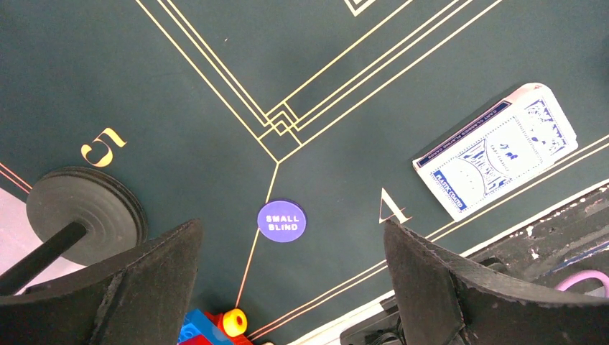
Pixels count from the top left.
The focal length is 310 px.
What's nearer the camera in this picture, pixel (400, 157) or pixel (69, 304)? pixel (69, 304)
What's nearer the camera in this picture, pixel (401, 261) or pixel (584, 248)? pixel (401, 261)
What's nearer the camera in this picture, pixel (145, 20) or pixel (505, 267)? pixel (145, 20)
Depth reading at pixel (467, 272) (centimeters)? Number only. 8.4
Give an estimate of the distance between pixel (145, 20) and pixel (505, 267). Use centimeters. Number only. 40.2
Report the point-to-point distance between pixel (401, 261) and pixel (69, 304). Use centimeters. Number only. 10.3
